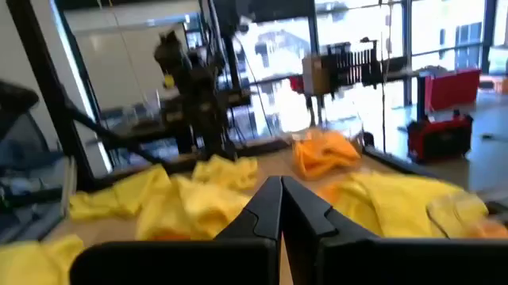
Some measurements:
From the wrist cam's point of view, where is the yellow microfiber towel at pixel (36, 262) relative to the gripper's aim, horizontally and vertically? In mm, please. Return JSON. Count right and up as positive.
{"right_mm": -288, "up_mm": -196}

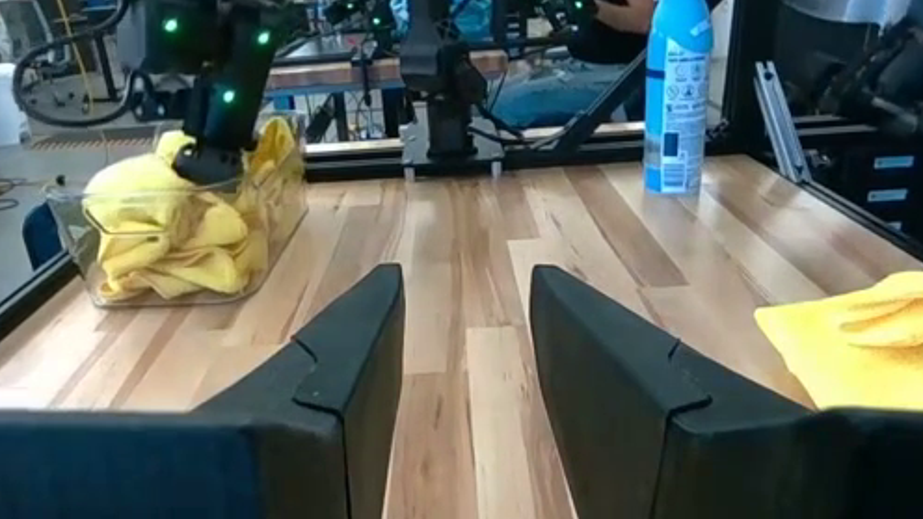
From the wrist cam's point of view, where is the yellow microfiber towel at pixel (896, 345) relative to the gripper's aim, horizontally and vertically? In mm, please. Return JSON. Count right and up as positive.
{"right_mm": 243, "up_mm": -129}

